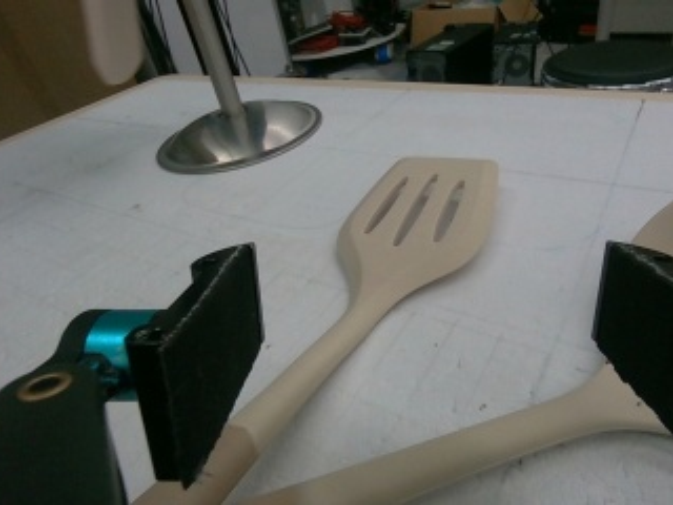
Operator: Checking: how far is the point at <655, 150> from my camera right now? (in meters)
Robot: 0.261m.
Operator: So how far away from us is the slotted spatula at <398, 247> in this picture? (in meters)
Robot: 0.220m.
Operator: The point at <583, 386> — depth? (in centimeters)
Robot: 14.4cm.
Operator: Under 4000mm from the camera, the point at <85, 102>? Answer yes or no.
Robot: Yes.
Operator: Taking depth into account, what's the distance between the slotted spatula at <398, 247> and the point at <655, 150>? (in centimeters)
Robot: 18.1cm.
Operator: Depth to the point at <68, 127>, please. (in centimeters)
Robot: 54.4cm.
